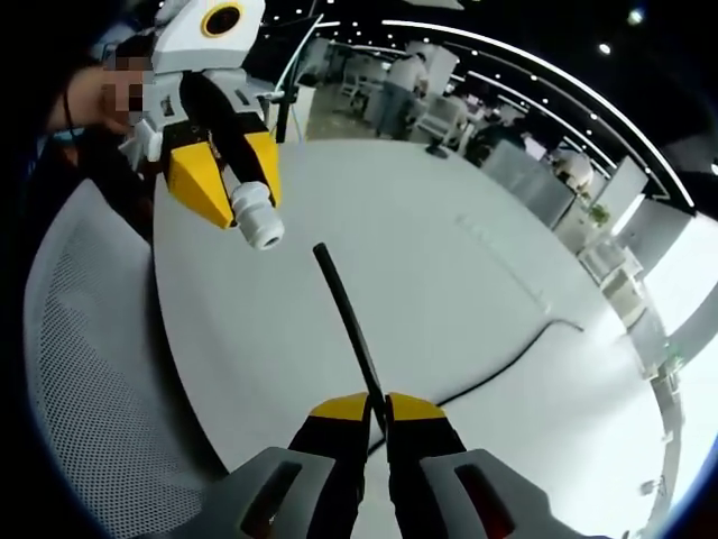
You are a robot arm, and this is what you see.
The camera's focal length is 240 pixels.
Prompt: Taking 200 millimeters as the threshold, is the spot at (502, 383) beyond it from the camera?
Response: yes

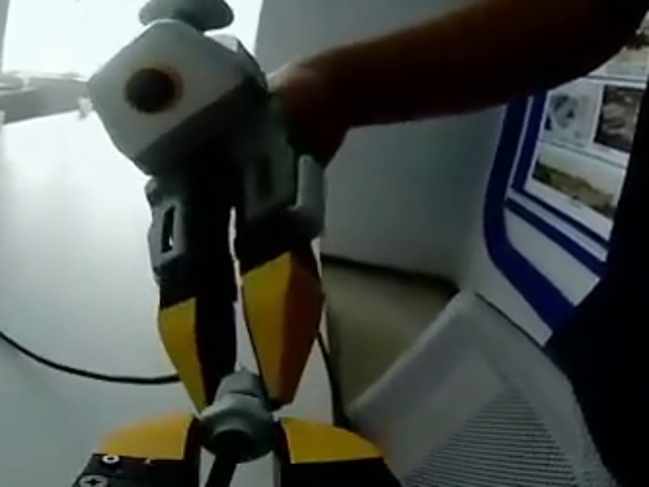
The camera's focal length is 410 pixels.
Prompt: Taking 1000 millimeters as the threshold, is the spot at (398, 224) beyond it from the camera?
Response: yes

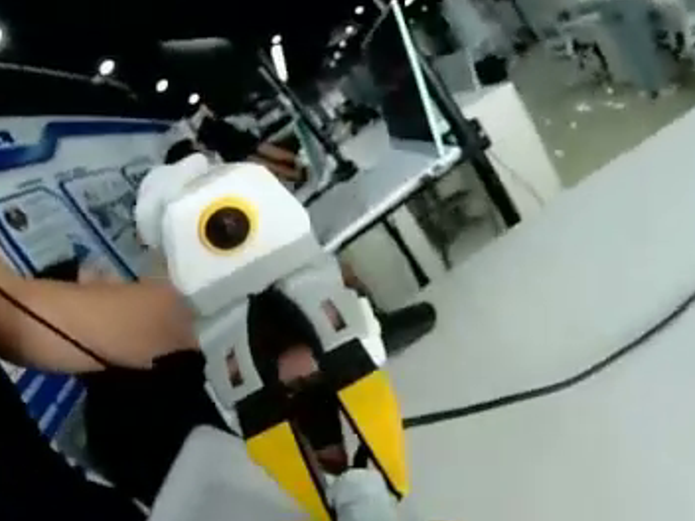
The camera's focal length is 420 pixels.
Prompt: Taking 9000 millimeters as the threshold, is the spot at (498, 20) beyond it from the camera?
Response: no

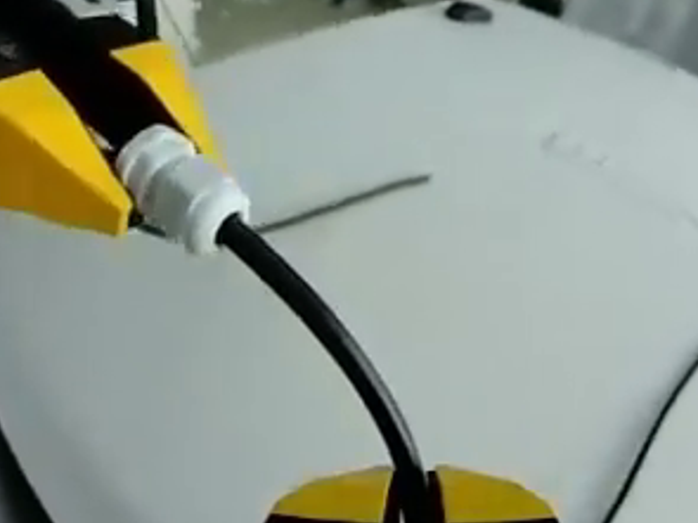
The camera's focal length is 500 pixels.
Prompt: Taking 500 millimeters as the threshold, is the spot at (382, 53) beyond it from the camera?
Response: yes

